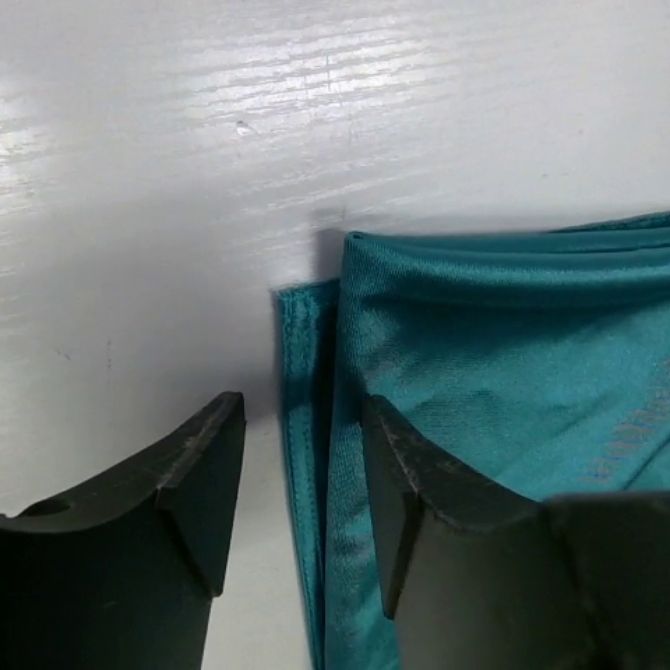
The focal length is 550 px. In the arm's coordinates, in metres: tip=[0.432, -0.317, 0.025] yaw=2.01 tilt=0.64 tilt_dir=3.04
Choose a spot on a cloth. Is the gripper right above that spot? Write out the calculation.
Cloth: pixel (575, 359)
Where the gripper would land: (293, 390)
Offset right in the picture: about 0.107 m
Offset up in the picture: about -0.006 m (measured parallel to the ground, though from here the point appears above the landing spot)
Picture right, in the arm's axes = (cos(yaw), sin(yaw)) = (cos(2.01), sin(2.01)) = (-0.425, 0.905)
Picture up, in the arm's axes = (-sin(yaw), cos(yaw)) = (-0.905, -0.425)
Move = offset right * picture right + offset up * picture up = 0.107 * (-0.425, 0.905) + (-0.006) * (-0.905, -0.425) = (-0.040, 0.099) m
New position = tip + move = (0.432, -0.317) + (-0.040, 0.099) = (0.392, -0.218) m
Distance to move = sqrt((-0.040)^2 + 0.099^2) = 0.107 m
Lined up (within 0.02 m)? 0.107 >= 0.02, so no
